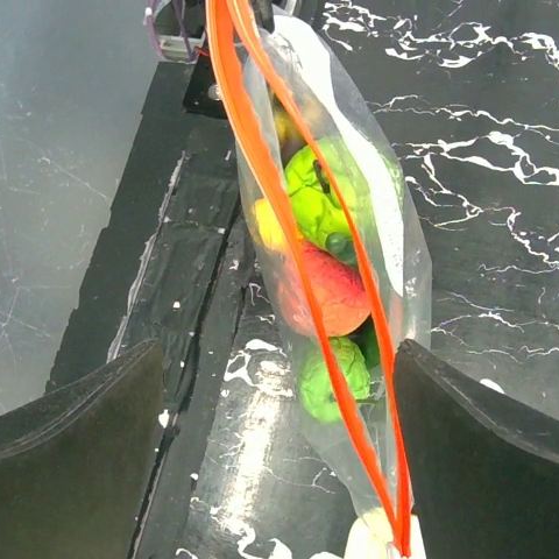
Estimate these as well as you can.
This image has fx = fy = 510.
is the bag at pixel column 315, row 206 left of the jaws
no
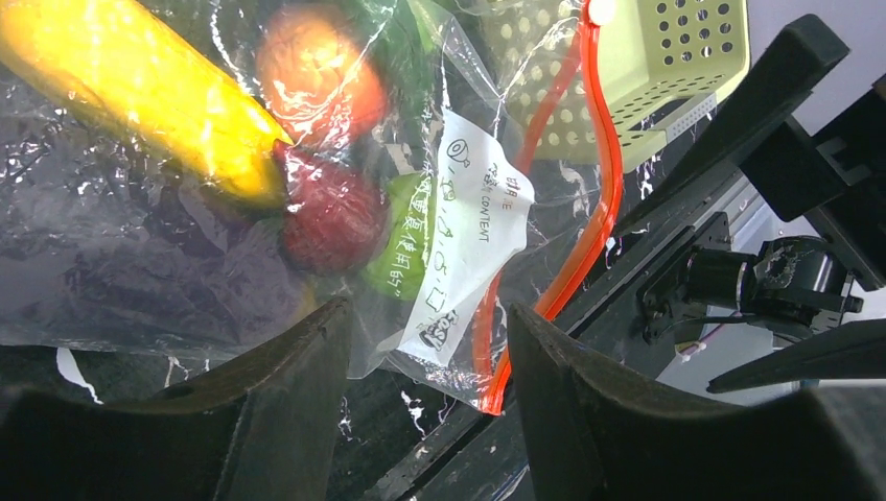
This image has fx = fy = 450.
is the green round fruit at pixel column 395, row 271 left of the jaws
yes
